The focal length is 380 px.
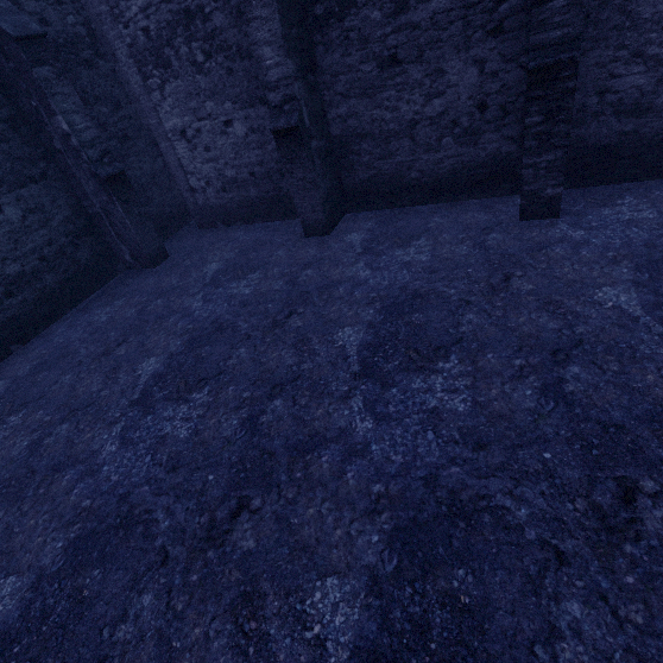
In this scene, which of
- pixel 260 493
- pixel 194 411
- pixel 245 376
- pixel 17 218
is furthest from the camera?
pixel 17 218

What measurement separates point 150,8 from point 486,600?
11043 mm

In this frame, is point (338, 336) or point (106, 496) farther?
point (338, 336)

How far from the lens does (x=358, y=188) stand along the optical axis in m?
8.73

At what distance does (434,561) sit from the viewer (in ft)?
9.61

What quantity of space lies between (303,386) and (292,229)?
216 inches

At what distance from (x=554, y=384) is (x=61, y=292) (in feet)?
32.2

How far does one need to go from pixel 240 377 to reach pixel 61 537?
2.64 m

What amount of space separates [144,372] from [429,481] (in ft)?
15.5

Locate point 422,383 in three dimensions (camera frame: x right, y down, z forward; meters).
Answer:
(1.04, 0.60, 4.41)

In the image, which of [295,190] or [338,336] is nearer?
[338,336]

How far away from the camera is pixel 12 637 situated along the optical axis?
10.5 feet

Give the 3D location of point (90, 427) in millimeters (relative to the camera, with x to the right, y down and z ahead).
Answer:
(-3416, 1360, 5237)

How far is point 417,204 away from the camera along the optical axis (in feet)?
27.9

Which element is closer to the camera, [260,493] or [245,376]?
[260,493]

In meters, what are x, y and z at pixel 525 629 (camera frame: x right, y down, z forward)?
(1.28, 1.97, 2.49)

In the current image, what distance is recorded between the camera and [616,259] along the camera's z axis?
535 centimetres

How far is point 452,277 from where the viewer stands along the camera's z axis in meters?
5.98

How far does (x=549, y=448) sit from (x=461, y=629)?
170cm

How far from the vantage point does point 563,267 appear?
18.0 ft

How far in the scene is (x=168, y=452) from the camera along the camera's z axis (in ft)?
14.8

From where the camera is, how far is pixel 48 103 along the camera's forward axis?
24.8ft

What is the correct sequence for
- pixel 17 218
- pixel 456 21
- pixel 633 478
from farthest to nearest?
1. pixel 17 218
2. pixel 456 21
3. pixel 633 478
